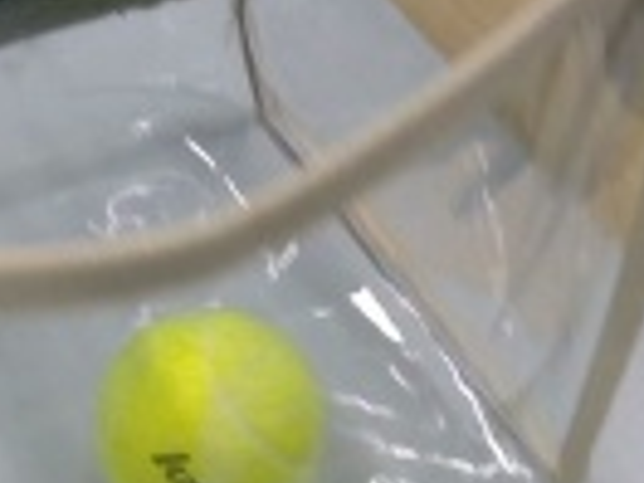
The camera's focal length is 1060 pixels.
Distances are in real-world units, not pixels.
Question: How far is the spot at column 358, row 304 from the spot at column 631, row 378? Use a full sentence.
Answer: Measured point to point, the spot at column 358, row 304 and the spot at column 631, row 378 are 101 mm apart.

Question: Which is farther away in this picture, the spot at column 612, row 353 or the spot at column 553, row 261? Use a full sentence.
Answer: Between the spot at column 553, row 261 and the spot at column 612, row 353, the one that lies farther from the camera is the spot at column 553, row 261.

Question: The spot at column 2, row 417 or the spot at column 109, row 231: which one is farther away from the camera? Use a full sentence.
Answer: Of the spot at column 2, row 417 and the spot at column 109, row 231, the more distant from the viewpoint is the spot at column 109, row 231.

Question: Can you tell how much farther the camera is from the spot at column 226, row 129 than from the spot at column 631, row 378? Use a full sentence.
Answer: The camera's distance to the spot at column 226, row 129 is greater than its distance to the spot at column 631, row 378 by 66 mm.

Question: camera to the spot at column 358, row 304 distance pls
Use a full sentence.
Answer: The distance from the camera to the spot at column 358, row 304 is 399 mm.

Question: Judging from the image, how far is the spot at column 109, row 231 from the spot at column 226, row 129? Reply in plain English.
Answer: Straight-line distance, the spot at column 109, row 231 to the spot at column 226, row 129: 73 mm.

